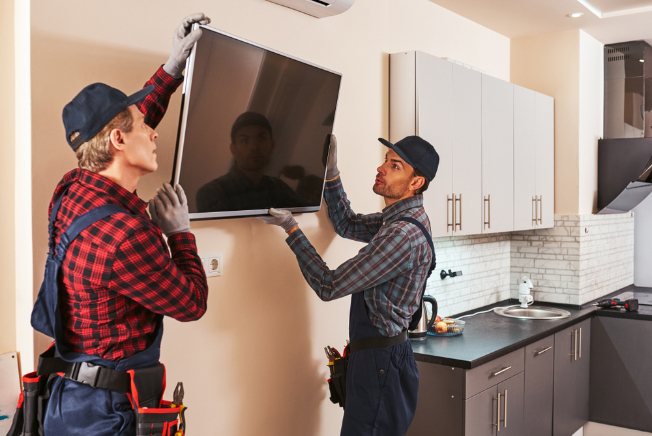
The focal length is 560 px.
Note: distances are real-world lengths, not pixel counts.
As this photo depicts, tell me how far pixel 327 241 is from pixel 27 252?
127 centimetres

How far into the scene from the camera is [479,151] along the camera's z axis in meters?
3.32

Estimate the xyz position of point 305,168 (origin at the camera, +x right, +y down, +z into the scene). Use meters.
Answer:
(-0.08, -0.20, 2.20)

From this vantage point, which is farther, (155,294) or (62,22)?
(62,22)

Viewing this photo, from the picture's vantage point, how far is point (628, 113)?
4559 millimetres

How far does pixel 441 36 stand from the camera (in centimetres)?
360

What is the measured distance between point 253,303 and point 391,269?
55cm

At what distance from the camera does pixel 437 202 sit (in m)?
2.98

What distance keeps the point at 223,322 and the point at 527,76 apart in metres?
3.42

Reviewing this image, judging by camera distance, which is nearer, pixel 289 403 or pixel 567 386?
pixel 289 403

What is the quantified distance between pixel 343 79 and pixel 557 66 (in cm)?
249

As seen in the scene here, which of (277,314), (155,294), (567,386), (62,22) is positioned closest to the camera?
(155,294)

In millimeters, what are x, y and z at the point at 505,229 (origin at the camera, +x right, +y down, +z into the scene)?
(1160, 74, 3619)

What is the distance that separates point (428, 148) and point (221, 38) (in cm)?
105

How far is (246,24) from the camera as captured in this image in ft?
6.83

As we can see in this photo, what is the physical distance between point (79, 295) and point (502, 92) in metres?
2.96

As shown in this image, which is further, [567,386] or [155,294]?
[567,386]

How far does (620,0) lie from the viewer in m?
3.66

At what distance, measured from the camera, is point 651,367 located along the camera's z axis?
3.95 metres

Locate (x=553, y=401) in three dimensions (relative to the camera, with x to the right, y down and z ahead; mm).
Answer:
(1435, 1156, 3527)

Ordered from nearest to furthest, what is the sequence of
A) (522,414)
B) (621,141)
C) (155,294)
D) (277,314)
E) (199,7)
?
(155,294), (199,7), (277,314), (522,414), (621,141)

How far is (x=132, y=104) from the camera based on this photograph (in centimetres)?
133

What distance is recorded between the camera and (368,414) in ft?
7.11
